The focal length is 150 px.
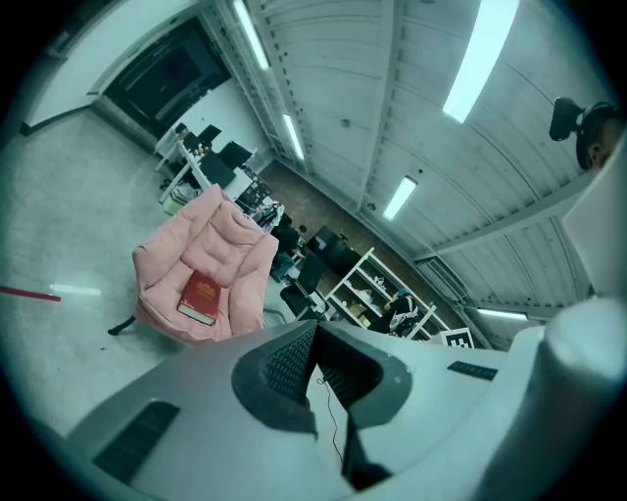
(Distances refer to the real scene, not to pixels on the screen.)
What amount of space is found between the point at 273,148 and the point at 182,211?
475.3 centimetres

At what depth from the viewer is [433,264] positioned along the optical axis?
2.680m

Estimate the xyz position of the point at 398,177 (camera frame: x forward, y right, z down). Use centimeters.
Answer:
(211.4, 134.9, -114.4)

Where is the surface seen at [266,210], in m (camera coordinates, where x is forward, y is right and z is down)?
(2.125, -0.724, -0.548)

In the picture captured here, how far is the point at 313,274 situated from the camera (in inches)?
71.16

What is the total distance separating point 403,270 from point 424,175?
7.918 ft

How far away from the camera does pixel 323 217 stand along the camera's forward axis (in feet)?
12.874

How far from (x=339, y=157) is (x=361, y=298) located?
3036mm

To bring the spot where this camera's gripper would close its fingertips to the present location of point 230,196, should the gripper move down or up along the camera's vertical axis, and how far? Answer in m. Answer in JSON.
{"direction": "up", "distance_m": 0.534}

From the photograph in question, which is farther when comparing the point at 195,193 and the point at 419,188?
the point at 419,188

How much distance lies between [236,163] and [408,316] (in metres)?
2.833

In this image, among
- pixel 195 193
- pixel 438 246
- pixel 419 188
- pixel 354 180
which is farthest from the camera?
pixel 354 180

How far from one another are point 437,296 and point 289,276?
3.827 m

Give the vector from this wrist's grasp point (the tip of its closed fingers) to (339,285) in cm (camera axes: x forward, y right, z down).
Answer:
(295.1, 49.8, 74.8)

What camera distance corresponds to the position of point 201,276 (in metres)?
0.654

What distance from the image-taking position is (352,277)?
322.3 centimetres

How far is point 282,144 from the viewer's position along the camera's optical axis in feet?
12.401

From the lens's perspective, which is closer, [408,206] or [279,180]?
[408,206]

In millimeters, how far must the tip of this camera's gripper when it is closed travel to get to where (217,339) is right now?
671

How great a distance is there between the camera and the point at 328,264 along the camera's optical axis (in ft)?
10.815

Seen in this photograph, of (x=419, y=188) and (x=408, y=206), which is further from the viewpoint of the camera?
(x=408, y=206)

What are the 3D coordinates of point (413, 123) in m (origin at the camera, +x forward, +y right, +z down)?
(1.214, 1.126, -1.421)

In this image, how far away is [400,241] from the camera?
3488 millimetres

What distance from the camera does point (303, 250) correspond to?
11.685ft

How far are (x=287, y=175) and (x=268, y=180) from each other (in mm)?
616

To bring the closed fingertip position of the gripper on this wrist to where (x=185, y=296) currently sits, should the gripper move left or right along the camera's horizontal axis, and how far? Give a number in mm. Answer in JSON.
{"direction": "left", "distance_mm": 542}

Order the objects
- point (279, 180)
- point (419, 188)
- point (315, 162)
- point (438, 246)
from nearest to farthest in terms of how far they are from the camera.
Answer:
1. point (419, 188)
2. point (438, 246)
3. point (315, 162)
4. point (279, 180)
